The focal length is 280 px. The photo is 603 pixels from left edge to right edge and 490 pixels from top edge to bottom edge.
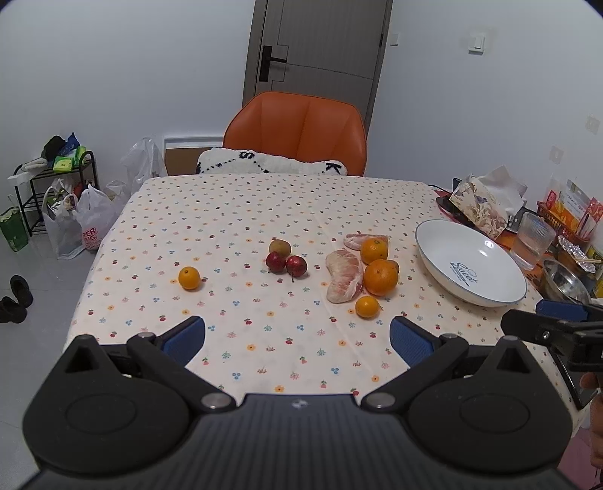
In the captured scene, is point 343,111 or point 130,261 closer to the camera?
point 130,261

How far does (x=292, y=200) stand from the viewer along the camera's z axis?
0.511 metres

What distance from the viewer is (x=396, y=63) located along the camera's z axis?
1.407 m

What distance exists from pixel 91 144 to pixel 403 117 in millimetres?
1985

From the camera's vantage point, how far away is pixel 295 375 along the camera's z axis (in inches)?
9.15

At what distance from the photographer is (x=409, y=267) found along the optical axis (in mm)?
390

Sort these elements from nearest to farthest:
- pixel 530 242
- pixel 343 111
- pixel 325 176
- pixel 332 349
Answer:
pixel 332 349 < pixel 530 242 < pixel 325 176 < pixel 343 111

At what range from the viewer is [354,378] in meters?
0.237

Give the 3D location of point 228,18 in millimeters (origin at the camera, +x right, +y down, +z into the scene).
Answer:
(-412, -1372, 1179)

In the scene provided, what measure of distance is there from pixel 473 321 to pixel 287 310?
9.68 inches

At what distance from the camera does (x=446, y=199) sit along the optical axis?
2.081ft

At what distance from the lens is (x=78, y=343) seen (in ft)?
0.233

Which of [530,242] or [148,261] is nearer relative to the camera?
[148,261]

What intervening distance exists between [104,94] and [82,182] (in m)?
0.567

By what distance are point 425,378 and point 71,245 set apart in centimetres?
182.9

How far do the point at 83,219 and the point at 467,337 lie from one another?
162.2cm

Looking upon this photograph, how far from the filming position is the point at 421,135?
4.361 feet

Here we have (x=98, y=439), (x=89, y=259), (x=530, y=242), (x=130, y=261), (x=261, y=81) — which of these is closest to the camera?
(x=98, y=439)

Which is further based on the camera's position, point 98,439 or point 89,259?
point 89,259

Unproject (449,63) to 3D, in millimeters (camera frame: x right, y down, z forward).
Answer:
(749, -940, 1016)

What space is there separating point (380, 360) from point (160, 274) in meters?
0.265

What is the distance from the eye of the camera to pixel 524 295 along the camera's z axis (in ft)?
0.994

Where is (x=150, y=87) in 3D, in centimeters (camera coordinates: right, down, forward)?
(-89.6, -99.1, 130.3)
